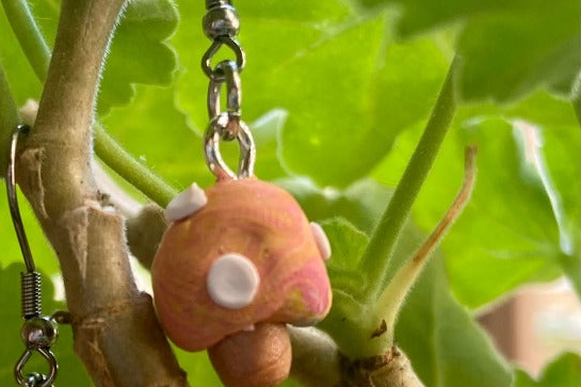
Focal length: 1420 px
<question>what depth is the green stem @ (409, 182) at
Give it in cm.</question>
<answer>From the lens, the green stem @ (409, 182) is about 15 cm away.</answer>
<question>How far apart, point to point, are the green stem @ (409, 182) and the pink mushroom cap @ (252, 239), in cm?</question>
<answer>Going straight from the green stem @ (409, 182) to the pink mushroom cap @ (252, 239) covers 3 cm.</answer>
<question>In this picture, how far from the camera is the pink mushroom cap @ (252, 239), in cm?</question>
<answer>The photo places the pink mushroom cap @ (252, 239) at a depth of 12 cm.</answer>
